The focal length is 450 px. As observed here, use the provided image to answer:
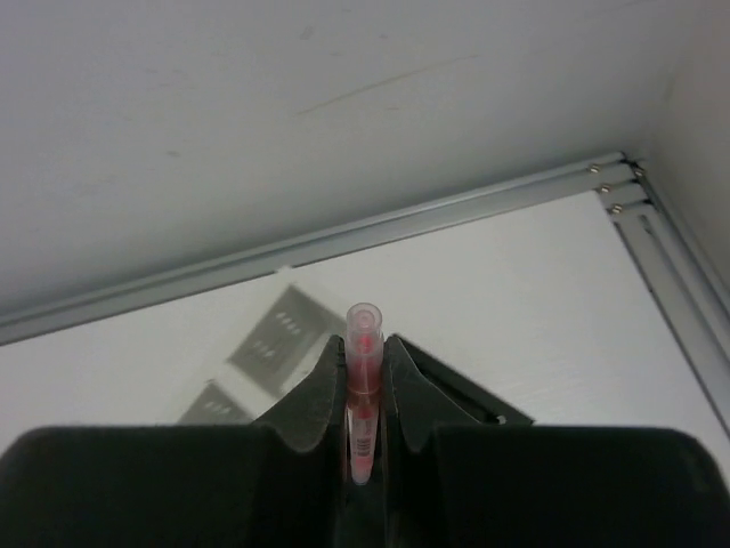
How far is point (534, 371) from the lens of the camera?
1.327ft

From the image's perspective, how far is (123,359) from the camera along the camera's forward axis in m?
0.500

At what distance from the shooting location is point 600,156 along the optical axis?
1.686ft

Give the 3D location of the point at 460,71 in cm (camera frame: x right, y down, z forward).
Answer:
(8.1, -18.6, 40.3)

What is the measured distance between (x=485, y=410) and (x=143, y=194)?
40.3 centimetres

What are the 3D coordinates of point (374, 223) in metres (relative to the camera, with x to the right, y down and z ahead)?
(0.005, -0.064, 0.531)

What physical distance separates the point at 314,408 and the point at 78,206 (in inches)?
19.57

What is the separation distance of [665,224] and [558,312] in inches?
6.20

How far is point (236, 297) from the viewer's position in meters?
0.506

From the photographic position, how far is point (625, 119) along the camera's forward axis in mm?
480

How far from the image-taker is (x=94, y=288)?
0.595m

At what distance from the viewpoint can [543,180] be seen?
0.514 metres

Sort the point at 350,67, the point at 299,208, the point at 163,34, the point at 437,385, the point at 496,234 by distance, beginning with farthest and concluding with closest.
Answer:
1. the point at 299,208
2. the point at 496,234
3. the point at 350,67
4. the point at 163,34
5. the point at 437,385

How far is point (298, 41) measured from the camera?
357 millimetres

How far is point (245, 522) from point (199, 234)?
1.804 ft

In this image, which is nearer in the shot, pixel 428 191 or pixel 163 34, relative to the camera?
pixel 163 34

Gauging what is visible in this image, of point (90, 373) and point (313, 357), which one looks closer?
point (313, 357)

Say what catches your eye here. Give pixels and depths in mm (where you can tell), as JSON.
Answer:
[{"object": "thin pink pen", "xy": [362, 325]}, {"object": "metal rail", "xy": [342, 246], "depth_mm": 520}]
